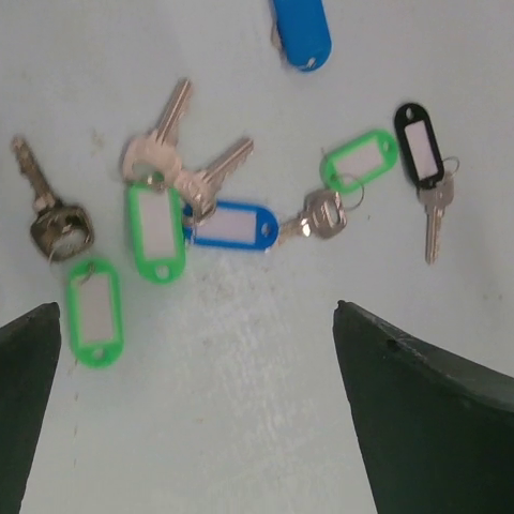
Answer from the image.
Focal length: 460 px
Prompt: For alignment with the smooth green plastic key tag at (156, 229), would you move the gripper left or right? Reply in plain English.
Response: The smooth green plastic key tag at (156, 229)? left.

Prompt: How far does the arm still need to advance before the fingertips are even with the blue-tagged key at (241, 225)? Round it. Reply in plain English.
Response: 7 centimeters.

Prompt: how far ahead along the gripper direction is the smooth green plastic key tag at (156, 229)
Round it. Reply in plain English.
Response: About 6 centimeters, forward only.

Prompt: Does the blue-tagged key at (241, 225) lie left or right of the jaws? Reply in plain English.
Response: Pretty sure it's right.

